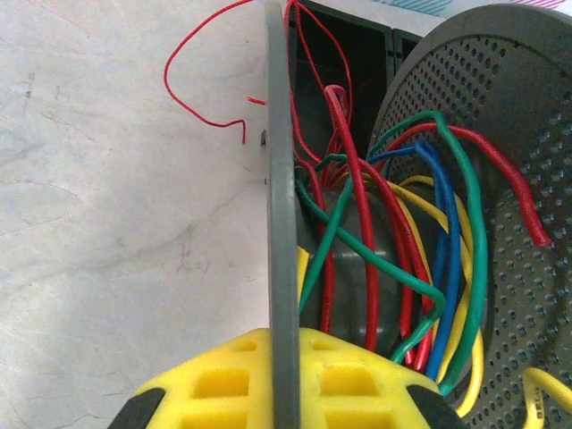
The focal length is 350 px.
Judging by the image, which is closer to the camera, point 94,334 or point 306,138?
point 94,334

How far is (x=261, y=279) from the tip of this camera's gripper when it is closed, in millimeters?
262

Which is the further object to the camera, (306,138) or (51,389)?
(306,138)

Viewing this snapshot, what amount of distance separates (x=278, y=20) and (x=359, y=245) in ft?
0.208

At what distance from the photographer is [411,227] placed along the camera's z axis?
115 mm

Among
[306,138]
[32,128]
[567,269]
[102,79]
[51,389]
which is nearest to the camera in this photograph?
[567,269]

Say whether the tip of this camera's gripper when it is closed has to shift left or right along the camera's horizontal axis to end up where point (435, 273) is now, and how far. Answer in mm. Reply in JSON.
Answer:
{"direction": "right", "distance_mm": 49}

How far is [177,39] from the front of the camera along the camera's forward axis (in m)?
0.375

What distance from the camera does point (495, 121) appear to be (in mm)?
105

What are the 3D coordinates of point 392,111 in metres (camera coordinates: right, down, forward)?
(0.055, -0.052, 0.173)

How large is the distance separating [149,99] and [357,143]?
229mm

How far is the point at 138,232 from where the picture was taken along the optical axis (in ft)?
1.057

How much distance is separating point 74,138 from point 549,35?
1.142 feet

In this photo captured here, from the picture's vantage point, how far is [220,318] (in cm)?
33.1

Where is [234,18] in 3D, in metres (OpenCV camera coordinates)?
(-0.054, -0.230, 0.406)

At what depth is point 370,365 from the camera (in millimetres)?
71

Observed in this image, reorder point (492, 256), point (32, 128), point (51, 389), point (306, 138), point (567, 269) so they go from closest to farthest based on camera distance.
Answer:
1. point (567, 269)
2. point (492, 256)
3. point (51, 389)
4. point (32, 128)
5. point (306, 138)

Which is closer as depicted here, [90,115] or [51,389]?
[51,389]

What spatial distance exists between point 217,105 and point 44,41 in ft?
0.557

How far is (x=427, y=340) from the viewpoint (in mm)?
106

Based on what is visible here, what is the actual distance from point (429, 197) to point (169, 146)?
281 millimetres

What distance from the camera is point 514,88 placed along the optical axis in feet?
0.321

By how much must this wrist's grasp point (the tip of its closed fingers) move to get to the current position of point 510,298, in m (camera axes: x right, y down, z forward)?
(0.066, -0.011, 0.008)

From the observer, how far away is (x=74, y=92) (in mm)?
328

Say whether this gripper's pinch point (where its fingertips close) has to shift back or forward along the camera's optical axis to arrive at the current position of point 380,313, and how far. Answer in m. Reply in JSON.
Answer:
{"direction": "forward", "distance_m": 0.021}

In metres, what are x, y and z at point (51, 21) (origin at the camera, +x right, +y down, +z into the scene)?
(-0.221, -0.187, 0.335)

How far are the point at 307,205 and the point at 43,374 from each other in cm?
28.4
